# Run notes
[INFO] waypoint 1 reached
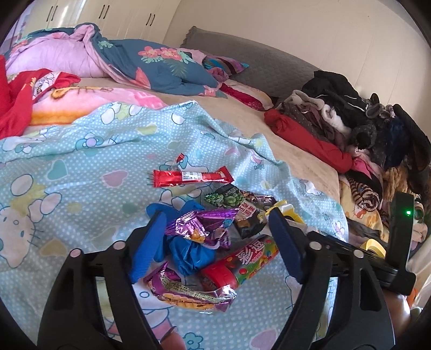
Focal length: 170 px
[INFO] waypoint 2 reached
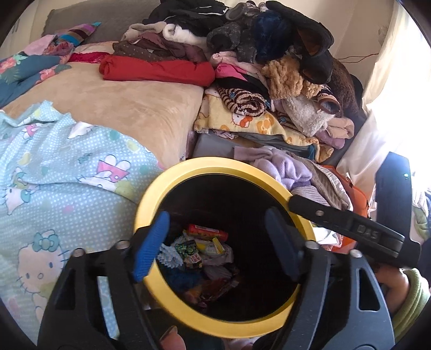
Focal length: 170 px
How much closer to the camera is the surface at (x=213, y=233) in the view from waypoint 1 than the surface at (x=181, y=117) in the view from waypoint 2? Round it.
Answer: 34 cm
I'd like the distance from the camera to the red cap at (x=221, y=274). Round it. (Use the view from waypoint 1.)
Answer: Roughly 12 cm
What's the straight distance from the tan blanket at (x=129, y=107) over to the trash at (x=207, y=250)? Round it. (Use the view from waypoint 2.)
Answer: Roughly 40 cm
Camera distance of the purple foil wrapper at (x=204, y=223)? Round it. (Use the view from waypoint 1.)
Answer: Roughly 13 cm
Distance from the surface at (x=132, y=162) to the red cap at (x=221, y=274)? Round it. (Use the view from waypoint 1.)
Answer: Roughly 19 cm
